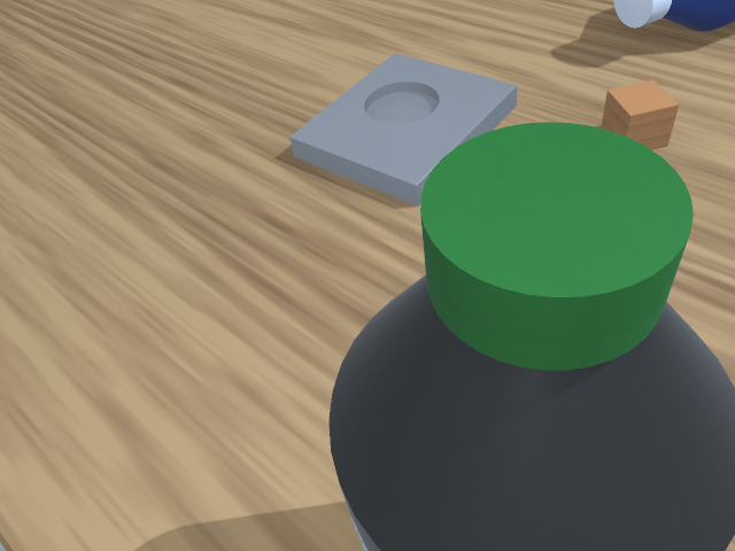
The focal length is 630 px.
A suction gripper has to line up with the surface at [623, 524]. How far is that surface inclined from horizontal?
55 deg.

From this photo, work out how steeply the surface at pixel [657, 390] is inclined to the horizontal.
55 deg.

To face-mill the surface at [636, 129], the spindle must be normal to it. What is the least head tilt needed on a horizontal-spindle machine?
0 deg.

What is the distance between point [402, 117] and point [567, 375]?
28.1cm.

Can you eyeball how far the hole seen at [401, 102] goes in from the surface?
0.6cm.

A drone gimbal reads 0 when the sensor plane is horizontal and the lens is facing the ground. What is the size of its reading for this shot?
43 deg.

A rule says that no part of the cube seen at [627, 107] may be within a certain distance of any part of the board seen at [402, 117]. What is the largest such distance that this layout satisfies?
4.8cm.

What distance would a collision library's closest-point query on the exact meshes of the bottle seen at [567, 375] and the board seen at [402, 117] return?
13.8cm.

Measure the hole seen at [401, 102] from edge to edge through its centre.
4.1cm.

